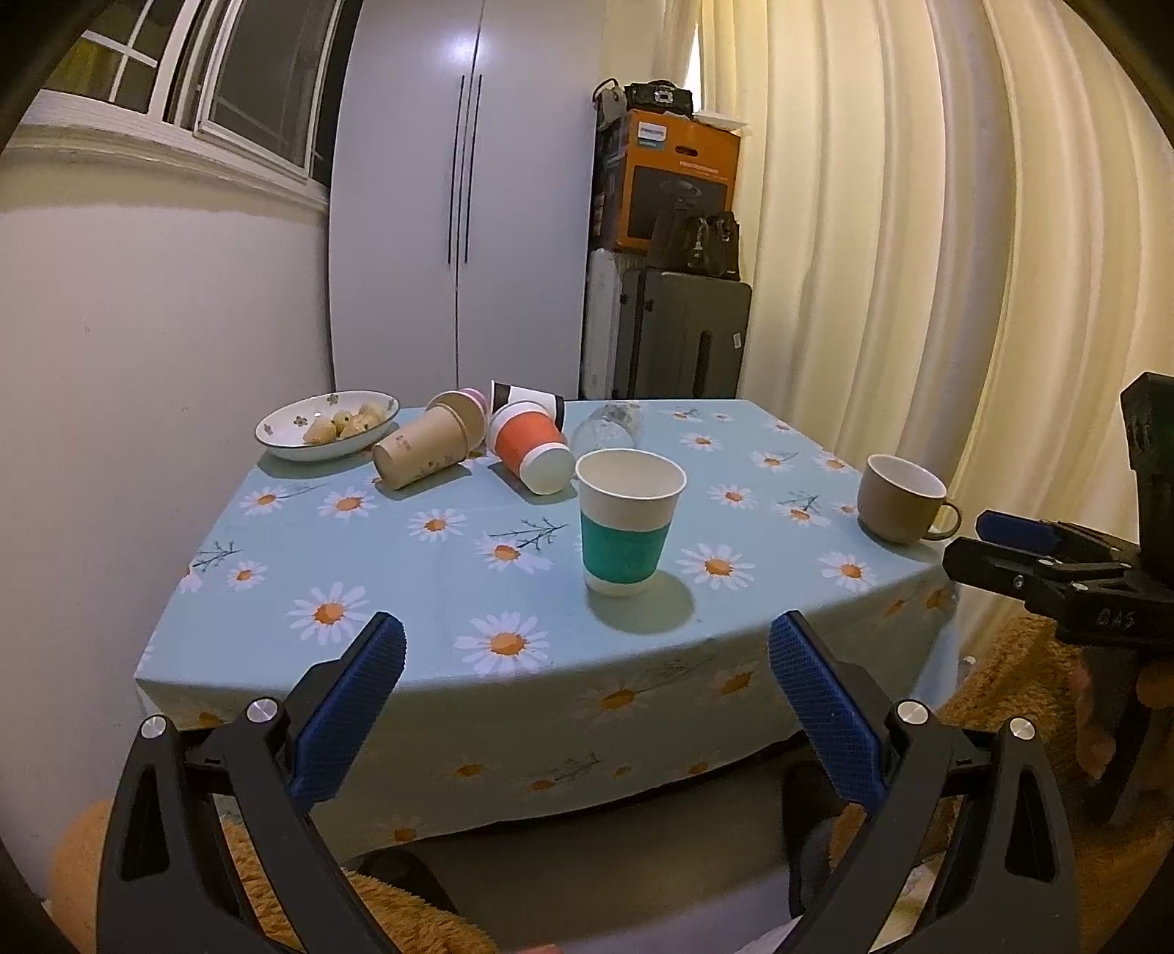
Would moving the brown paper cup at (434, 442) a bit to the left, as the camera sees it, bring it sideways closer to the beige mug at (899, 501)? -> no
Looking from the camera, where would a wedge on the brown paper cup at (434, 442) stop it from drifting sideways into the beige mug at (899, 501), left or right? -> right
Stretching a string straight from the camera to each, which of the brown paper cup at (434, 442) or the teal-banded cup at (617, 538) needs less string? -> the teal-banded cup
